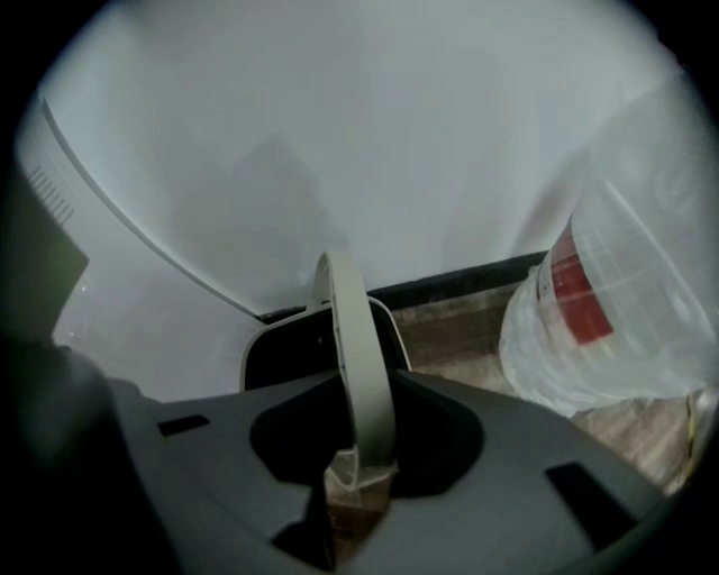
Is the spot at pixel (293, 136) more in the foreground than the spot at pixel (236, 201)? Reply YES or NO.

YES

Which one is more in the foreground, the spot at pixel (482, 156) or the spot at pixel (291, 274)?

the spot at pixel (482, 156)

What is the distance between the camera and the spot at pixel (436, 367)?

about 32.0 cm

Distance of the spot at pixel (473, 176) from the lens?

about 15.0 cm

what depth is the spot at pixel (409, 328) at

about 37.0 cm

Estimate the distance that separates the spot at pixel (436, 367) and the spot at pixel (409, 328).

about 10.3 cm

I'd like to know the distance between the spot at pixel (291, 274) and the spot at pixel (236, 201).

about 14.6 cm

